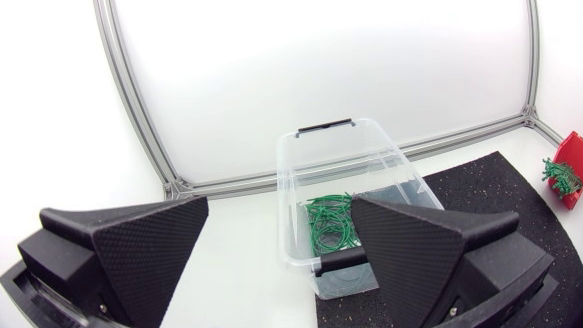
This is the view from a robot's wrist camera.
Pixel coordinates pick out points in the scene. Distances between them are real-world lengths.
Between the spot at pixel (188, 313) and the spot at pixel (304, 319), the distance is 21.8 cm.
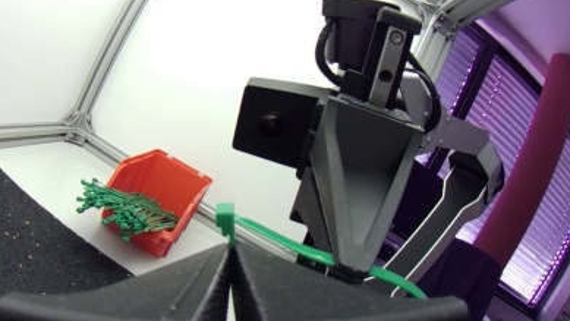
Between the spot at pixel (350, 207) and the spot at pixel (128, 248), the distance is 49.3 cm.
